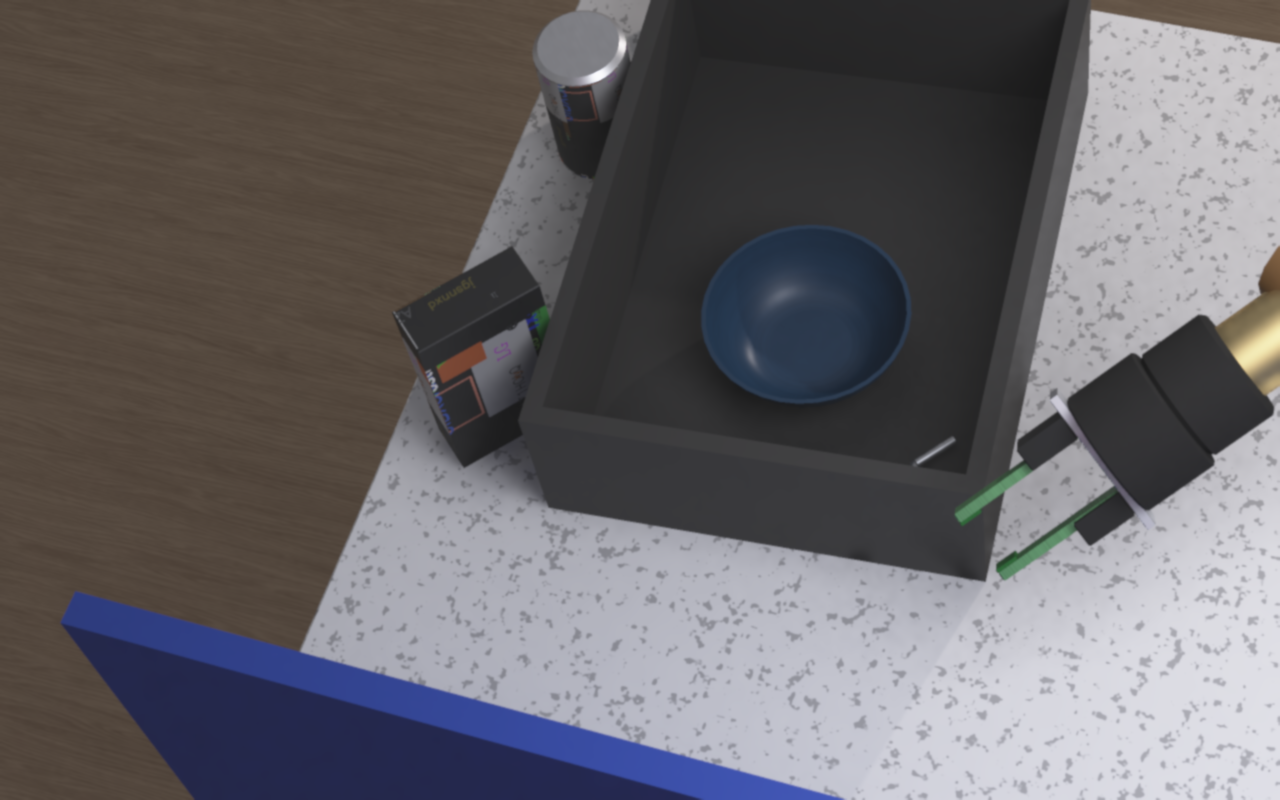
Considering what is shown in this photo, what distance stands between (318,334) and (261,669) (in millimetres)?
1449

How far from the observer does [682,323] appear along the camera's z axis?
5.923ft

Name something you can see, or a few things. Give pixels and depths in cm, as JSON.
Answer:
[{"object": "can", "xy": [581, 83], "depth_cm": 177.7}]

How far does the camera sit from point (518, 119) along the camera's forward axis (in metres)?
2.916

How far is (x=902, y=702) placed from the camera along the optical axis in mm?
1643

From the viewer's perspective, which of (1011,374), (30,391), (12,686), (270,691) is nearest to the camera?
(270,691)

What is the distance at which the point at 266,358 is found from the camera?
2798mm

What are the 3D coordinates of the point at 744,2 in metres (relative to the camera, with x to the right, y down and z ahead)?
(0.075, -0.286, 1.850)

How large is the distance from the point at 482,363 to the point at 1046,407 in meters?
0.382

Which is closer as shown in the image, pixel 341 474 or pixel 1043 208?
pixel 1043 208

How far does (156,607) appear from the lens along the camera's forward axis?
2660 mm

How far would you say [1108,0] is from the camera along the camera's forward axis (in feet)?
9.486

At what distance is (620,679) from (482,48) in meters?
1.435

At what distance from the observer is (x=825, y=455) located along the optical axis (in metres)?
1.604

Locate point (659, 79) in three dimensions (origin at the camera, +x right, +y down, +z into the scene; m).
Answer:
(0.014, -0.226, 1.812)

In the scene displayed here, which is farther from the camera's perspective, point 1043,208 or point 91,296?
point 91,296

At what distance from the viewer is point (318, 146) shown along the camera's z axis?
293.4 centimetres

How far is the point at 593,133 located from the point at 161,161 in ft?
4.079
